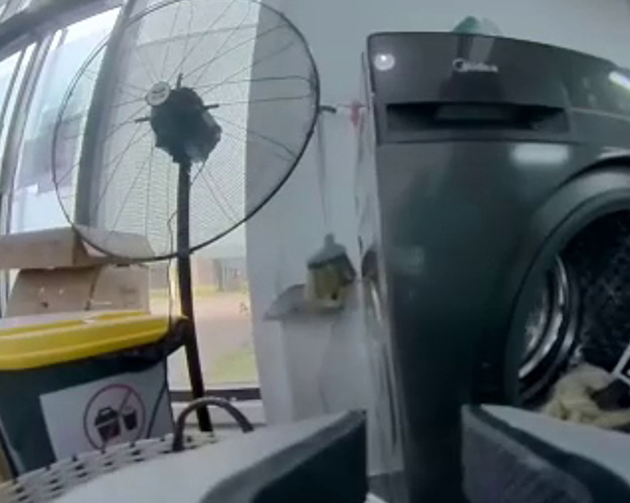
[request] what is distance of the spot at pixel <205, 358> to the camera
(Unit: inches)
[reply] 54.7 in
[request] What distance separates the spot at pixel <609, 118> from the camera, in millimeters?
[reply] 212 mm
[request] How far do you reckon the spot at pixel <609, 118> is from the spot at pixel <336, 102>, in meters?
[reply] 0.960 m
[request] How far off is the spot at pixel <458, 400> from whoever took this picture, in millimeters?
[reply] 223 mm
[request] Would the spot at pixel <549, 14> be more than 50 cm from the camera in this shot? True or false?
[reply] true
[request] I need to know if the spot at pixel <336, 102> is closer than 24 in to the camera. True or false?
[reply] false
